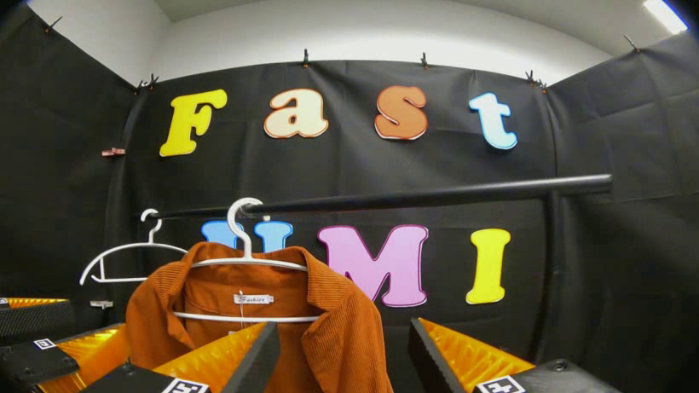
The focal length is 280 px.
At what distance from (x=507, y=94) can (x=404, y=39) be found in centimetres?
80.9

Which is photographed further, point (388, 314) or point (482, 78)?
point (482, 78)

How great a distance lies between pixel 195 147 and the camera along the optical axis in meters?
0.929

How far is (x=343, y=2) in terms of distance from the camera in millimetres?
1551

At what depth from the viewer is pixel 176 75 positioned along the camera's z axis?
108.0cm

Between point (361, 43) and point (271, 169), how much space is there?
110.9 cm

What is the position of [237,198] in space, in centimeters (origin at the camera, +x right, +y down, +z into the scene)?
(-38.8, 0.5, 89.1)

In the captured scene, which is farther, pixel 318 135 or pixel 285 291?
pixel 318 135

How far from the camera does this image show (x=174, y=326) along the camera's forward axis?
0.260m

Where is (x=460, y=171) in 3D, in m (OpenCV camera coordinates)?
(0.415, -0.106, 0.957)

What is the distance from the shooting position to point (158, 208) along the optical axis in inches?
33.91

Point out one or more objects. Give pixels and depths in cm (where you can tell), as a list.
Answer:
- empty white hanger (124, 256)
- black rail (435, 196): 24.0 cm
- rust-orange corduroy shirt (324, 367): 34.8 cm

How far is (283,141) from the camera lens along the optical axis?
3.141ft

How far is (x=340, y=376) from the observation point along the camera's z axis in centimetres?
35.2

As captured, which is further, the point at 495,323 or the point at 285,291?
the point at 495,323

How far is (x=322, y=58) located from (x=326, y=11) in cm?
87.5

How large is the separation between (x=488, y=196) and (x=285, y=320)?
1.084ft

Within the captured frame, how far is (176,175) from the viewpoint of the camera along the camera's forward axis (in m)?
0.898
